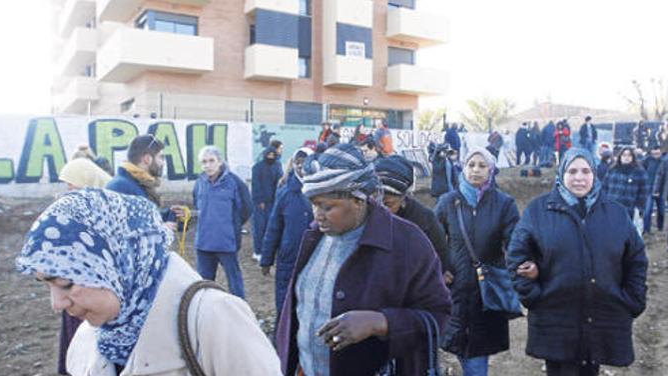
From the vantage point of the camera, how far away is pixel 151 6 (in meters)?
23.1

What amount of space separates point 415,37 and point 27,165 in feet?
71.9

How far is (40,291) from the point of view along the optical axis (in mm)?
7652

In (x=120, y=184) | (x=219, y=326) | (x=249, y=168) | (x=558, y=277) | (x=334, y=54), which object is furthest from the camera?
(x=334, y=54)

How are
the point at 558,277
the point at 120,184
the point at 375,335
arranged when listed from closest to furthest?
1. the point at 375,335
2. the point at 558,277
3. the point at 120,184

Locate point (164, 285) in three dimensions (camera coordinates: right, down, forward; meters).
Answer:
(-0.49, 0.28, 1.50)

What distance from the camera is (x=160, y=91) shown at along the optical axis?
2323 centimetres

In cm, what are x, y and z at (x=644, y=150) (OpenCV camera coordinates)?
(1228, -148, 1992)

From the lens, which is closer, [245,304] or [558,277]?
[245,304]

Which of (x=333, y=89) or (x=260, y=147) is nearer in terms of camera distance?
(x=260, y=147)

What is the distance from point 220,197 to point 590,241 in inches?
167

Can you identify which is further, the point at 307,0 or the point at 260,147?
the point at 307,0

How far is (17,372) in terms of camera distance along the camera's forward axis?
15.9 ft

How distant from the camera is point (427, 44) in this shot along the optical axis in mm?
31362

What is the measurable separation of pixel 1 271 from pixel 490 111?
187 ft

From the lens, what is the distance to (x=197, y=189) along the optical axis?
6.39 metres

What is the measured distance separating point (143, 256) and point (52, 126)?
1533cm

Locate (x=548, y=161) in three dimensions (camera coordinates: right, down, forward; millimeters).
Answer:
(8716, -1076, 20562)

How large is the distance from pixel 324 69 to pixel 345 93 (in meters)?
1.76

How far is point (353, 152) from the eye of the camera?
2.44 meters

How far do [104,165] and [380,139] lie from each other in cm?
847

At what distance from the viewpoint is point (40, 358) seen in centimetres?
517

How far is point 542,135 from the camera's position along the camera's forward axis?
67.2 feet
